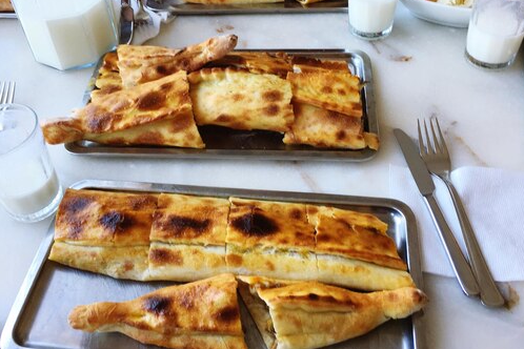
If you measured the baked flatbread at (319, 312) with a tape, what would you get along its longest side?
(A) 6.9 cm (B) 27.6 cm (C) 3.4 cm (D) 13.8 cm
D
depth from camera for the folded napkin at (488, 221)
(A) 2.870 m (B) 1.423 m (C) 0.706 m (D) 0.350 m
C
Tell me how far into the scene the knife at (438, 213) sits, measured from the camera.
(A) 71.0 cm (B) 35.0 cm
A
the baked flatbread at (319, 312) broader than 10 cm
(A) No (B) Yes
A
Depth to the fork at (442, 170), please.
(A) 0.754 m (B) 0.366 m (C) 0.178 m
A
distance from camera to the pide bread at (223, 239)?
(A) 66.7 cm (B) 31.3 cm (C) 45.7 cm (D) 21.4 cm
A
